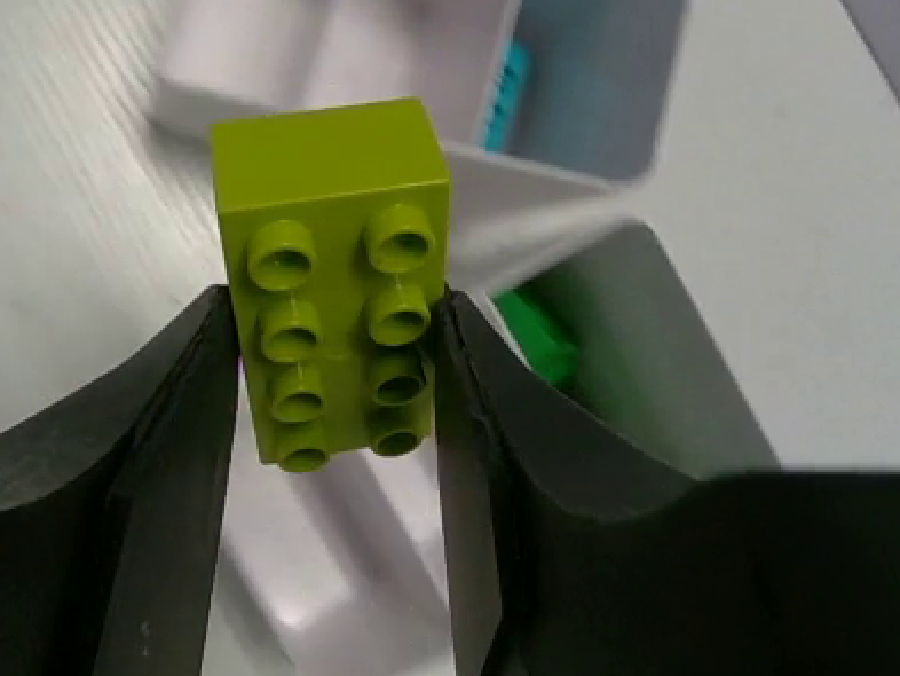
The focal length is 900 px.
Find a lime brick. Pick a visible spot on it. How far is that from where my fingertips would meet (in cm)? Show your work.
Where the fingertips would meet: at (338, 310), depth ≈ 14.9 cm
Lime brick: at (333, 195), depth ≈ 11.8 cm
Ahead = object depth - fingertip depth = 11.8 - 14.9 = -3.1 cm
Right of the fingertips ≈ 0.1 cm
Down from the fingertips ≈ -1.8 cm
Total distance = √(ahead² + right² + down²) = √((-3.1)² + 0.1² + (-1.8)²) = 3.6 cm
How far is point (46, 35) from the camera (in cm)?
34.8
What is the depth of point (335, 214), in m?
0.12
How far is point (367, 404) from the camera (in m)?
0.15
